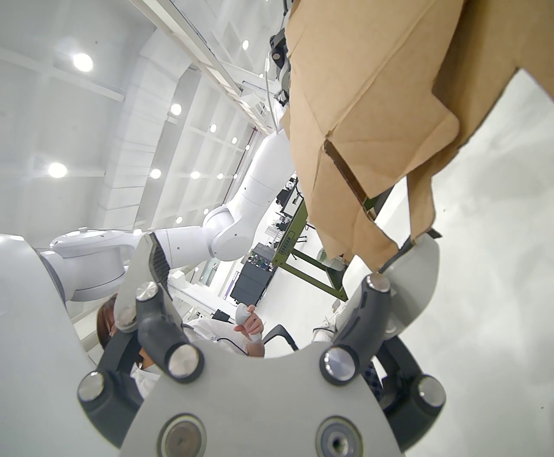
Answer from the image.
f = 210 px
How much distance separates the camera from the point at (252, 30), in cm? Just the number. 441.9
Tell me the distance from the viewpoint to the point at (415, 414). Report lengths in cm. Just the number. 5.7
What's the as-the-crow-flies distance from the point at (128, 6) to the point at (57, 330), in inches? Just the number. 196.9
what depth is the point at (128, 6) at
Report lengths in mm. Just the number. 2999
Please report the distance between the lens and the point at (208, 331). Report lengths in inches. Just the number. 29.6
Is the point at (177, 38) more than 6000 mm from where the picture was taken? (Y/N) N.
